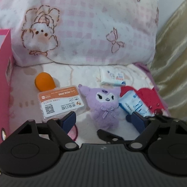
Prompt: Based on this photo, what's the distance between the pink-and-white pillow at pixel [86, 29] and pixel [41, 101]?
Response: The 3D distance between the pink-and-white pillow at pixel [86, 29] and pixel [41, 101] comes to 20.5cm.

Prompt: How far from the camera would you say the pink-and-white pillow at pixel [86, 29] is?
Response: Seen from the camera, the pink-and-white pillow at pixel [86, 29] lies at a depth of 25.5cm.

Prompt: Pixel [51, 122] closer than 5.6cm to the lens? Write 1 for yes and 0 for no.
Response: 0

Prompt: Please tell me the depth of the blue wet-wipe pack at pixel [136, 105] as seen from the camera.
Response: From the lens, the blue wet-wipe pack at pixel [136, 105] is about 28.3cm away.

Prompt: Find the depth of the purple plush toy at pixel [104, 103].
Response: The depth of the purple plush toy at pixel [104, 103] is 23.5cm.

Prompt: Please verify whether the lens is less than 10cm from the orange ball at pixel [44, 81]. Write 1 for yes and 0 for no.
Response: 0

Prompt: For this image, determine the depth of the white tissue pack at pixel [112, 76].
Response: The range from the camera to the white tissue pack at pixel [112, 76] is 31.5cm.

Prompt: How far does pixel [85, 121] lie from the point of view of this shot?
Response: Pixel [85, 121] has a depth from the camera of 23.3cm.

